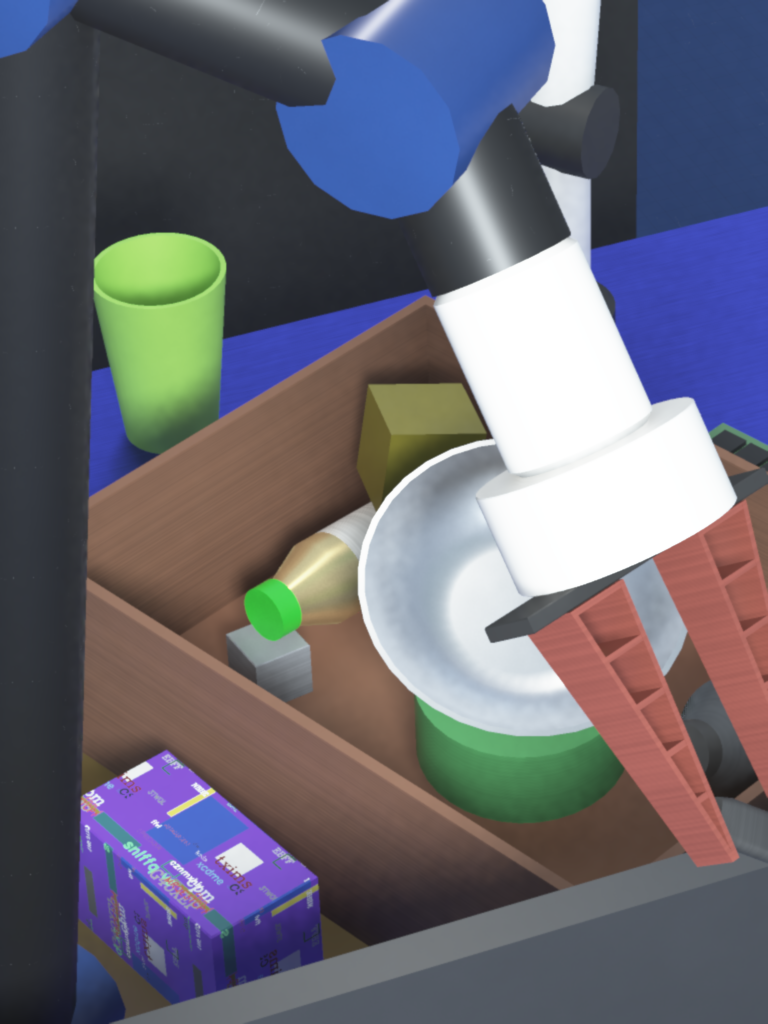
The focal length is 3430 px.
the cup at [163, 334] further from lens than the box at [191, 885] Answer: Yes
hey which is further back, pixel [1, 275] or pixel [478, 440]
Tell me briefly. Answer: Pixel [478, 440], it's more distant.
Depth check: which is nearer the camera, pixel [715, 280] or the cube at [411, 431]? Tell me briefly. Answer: the cube at [411, 431]
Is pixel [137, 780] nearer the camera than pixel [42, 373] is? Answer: No
